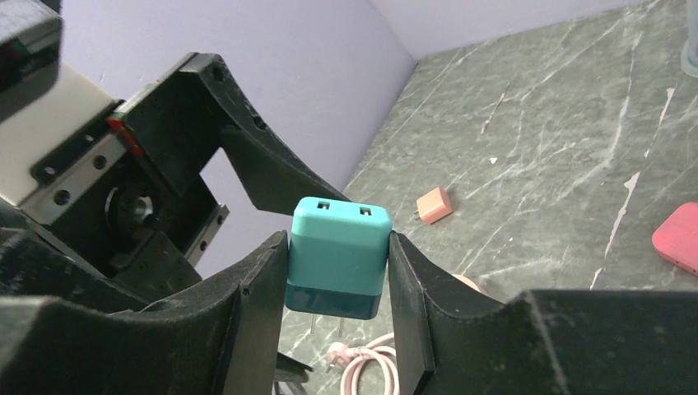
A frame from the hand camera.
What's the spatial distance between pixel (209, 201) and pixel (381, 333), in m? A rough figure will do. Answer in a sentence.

The segment joining pixel (209, 201) and pixel (381, 333) has a length of 0.37 metres.

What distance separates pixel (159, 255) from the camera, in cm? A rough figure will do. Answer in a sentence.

Looking through the camera, pixel (159, 255) is about 17 centimetres away.

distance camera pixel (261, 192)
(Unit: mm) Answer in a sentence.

Pixel (261, 192) sits 224 millimetres from the camera.

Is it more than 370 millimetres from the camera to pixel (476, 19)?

Yes

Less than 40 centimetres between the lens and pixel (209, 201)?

Yes

